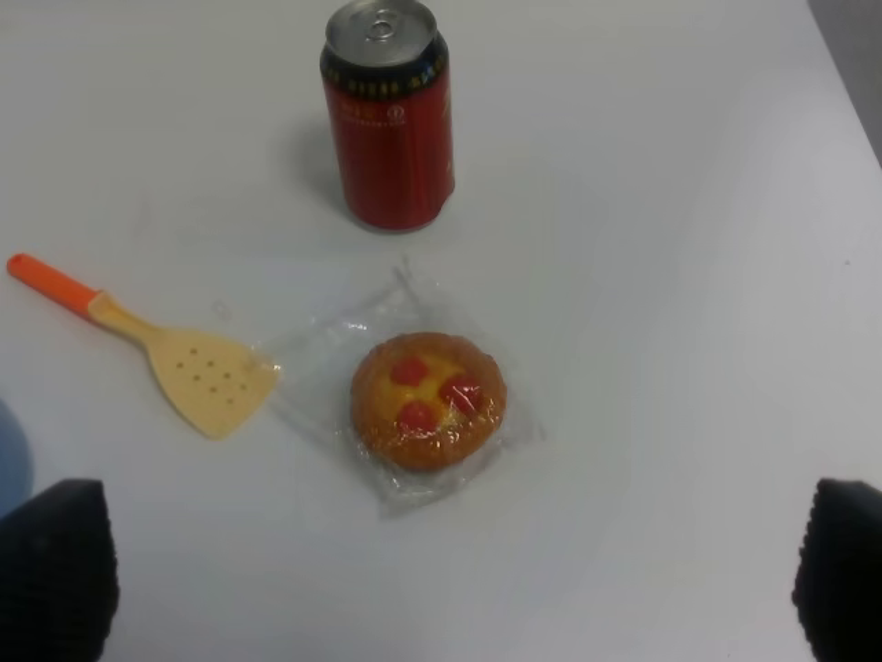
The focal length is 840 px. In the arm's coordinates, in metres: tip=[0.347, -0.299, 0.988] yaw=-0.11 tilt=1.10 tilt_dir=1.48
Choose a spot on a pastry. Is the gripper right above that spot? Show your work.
Pastry: at (427, 400)
Spot straight below the gripper: below the image
Error right in the image ≈ -0.009 m
Error up in the image ≈ 0.171 m
Image right, in the arm's axes = (cos(yaw), sin(yaw)) = (cos(-0.11), sin(-0.11)) = (0.994, -0.110)
Image up, in the arm's axes = (-sin(yaw), cos(yaw)) = (0.110, 0.994)
Move = error right × image right + error up × image up = -0.009 × (0.994, -0.110) + 0.171 × (0.110, 0.994) = (0.010, 0.171) m
New position = tip + move = (0.347, -0.299) + (0.010, 0.171) = (0.357, -0.128) m
Length of the move = √(0.010² + 0.171²) = 0.171 m
Lined up (within 0.02 m)? 0.171 ≥ 0.02, so no
